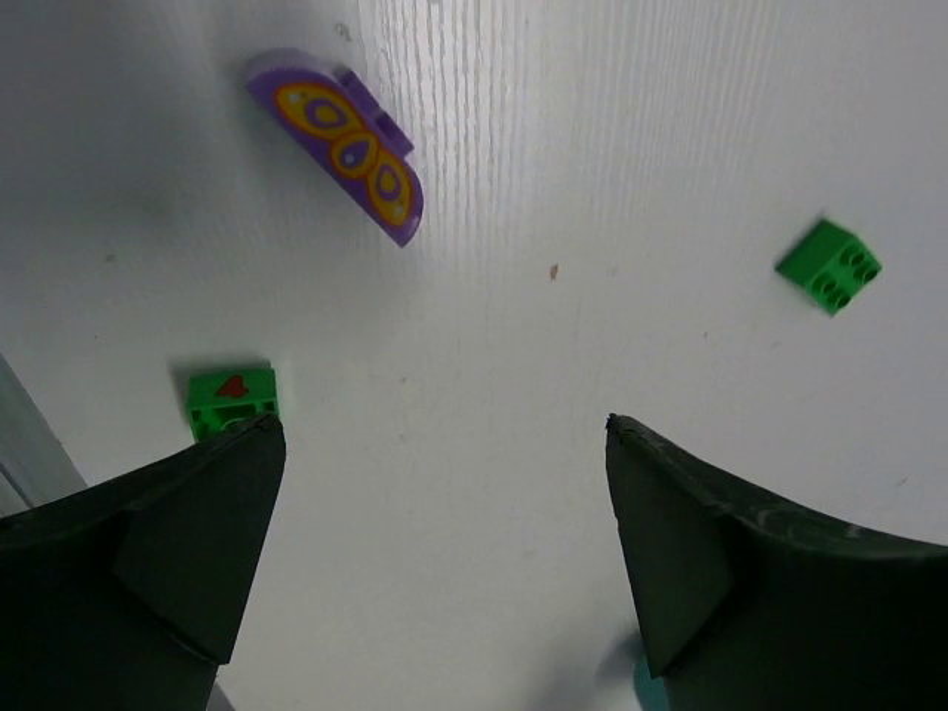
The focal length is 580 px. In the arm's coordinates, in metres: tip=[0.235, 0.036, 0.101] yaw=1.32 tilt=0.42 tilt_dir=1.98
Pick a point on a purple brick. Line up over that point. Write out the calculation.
Purple brick: at (338, 144)
Going straight down, the gripper lands at: (370, 268)
Offset right in the image: about -0.010 m
Offset up in the image: about 0.056 m
Image right, in the arm's axes = (cos(yaw), sin(yaw)) = (cos(1.32), sin(1.32)) = (0.248, 0.969)
Image up, in the arm's axes = (-sin(yaw), cos(yaw)) = (-0.969, 0.248)
Move = offset right * image right + offset up * image up = -0.010 * (0.248, 0.969) + 0.056 * (-0.969, 0.248) = (-0.057, 0.004) m
Goal = tip + move = (0.235, 0.036) + (-0.057, 0.004) = (0.178, 0.040) m
Length of the move = sqrt((-0.057)^2 + 0.004^2) = 0.057 m
Lined up before moving (within 0.02 m)? 0.057 >= 0.02, so no
